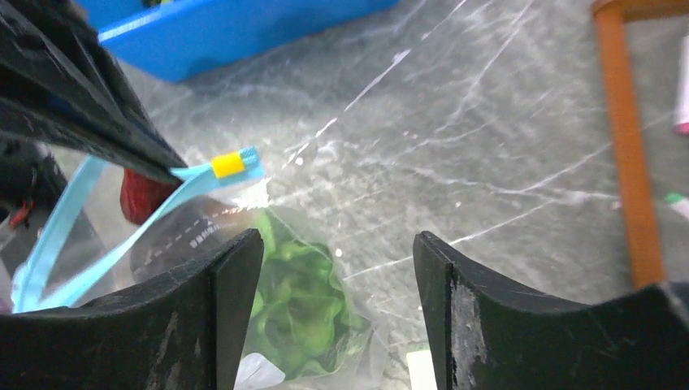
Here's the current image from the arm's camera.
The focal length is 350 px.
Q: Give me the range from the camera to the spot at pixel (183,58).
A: About 405 mm
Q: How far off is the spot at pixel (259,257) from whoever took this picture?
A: About 143 mm
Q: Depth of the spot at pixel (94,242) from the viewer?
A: About 436 mm
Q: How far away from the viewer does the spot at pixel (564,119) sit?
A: About 347 mm
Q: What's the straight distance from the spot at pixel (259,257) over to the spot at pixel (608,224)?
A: About 326 mm
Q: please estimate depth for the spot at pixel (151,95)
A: About 463 mm
